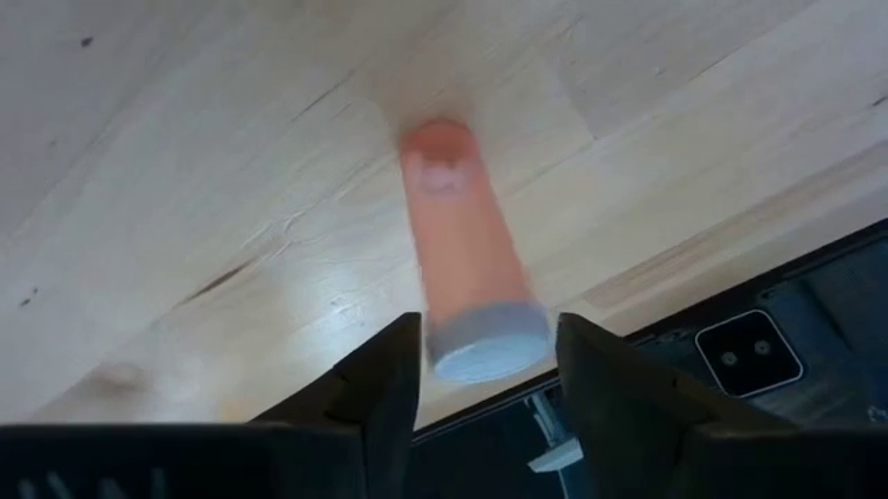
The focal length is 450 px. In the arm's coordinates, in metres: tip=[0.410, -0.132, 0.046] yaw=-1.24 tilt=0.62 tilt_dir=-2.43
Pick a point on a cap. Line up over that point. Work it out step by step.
Cap: pixel (484, 345)
Where the gripper would land: (489, 332)
Error right in the picture ≈ -0.006 m
Error up in the picture ≈ 0.016 m, after correcting for the viewing angle (in raw pixels, the point is below the landing spot)
Picture right, in the arm's axes = (cos(yaw), sin(yaw)) = (cos(-1.24), sin(-1.24)) = (0.325, -0.946)
Picture up, in the arm's axes = (-sin(yaw), cos(yaw)) = (0.946, 0.325)
Move = error right · picture right + error up · picture up = -0.006 · (0.325, -0.946) + 0.016 · (0.946, 0.325) = (0.013, 0.011) m
New position = tip + move = (0.410, -0.132) + (0.013, 0.011) = (0.423, -0.121) m
Distance to move = √(0.013² + 0.011²) = 0.017 m
Lined up already (within 0.02 m)? 0.017 < 0.02, so yes
